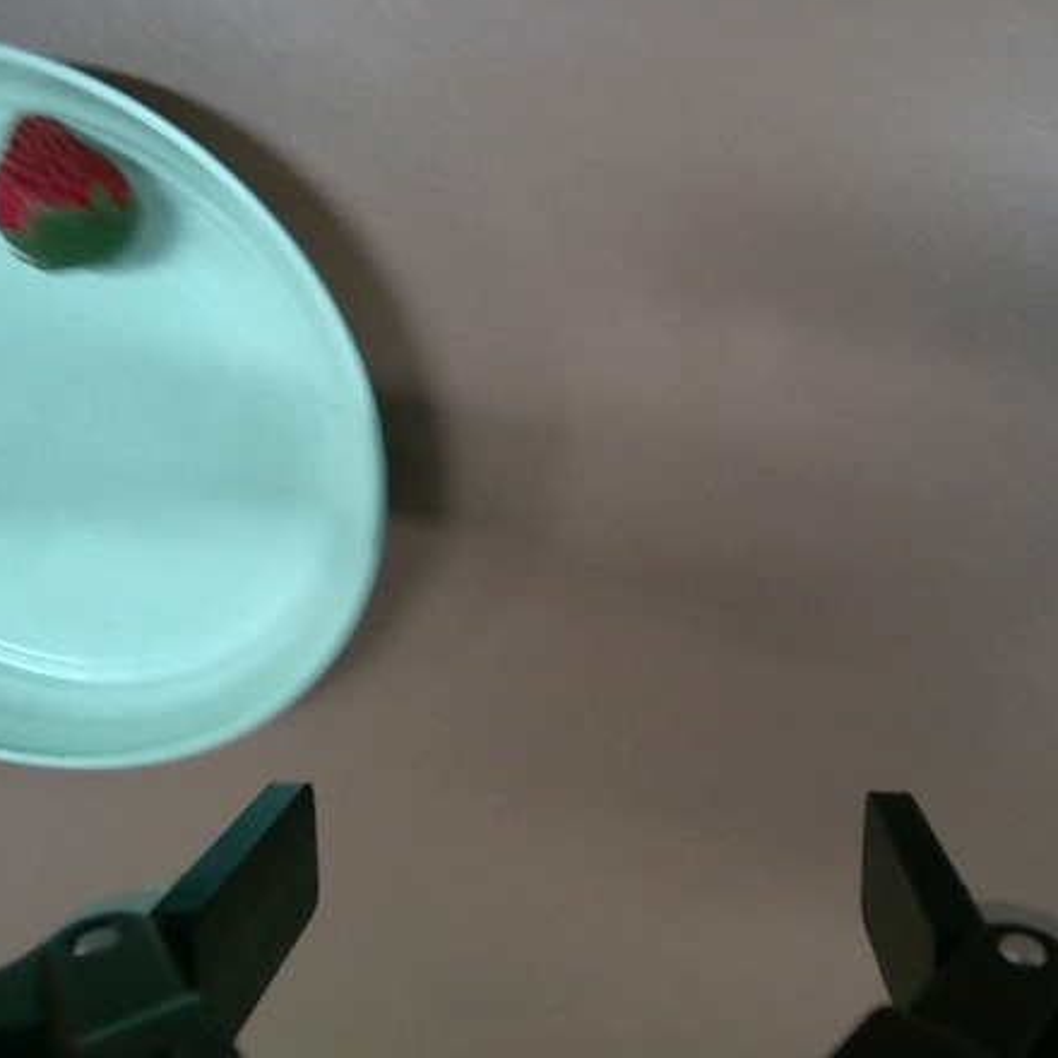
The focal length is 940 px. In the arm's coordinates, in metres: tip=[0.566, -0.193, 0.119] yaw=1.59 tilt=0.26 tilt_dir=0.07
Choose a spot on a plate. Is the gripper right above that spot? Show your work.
Plate: at (234, 602)
Going straight down, the gripper lands at: (608, 558)
Gap right in the image: about -0.113 m
Gap up in the image: about -0.011 m
Image right, in the arm's axes = (cos(yaw), sin(yaw)) = (cos(1.59), sin(1.59)) = (-0.019, 1.000)
Image up, in the arm's axes = (-sin(yaw), cos(yaw)) = (-1.000, -0.019)
Move = gap right * image right + gap up * image up = -0.113 * (-0.019, 1.000) + (-0.011) * (-1.000, -0.019) = (0.013, -0.113) m
New position = tip + move = (0.566, -0.193) + (0.013, -0.113) = (0.579, -0.306) m
Length of the move = sqrt(0.013^2 + (-0.113)^2) = 0.114 m
Lined up (within 0.02 m)? 0.114 >= 0.02, so no
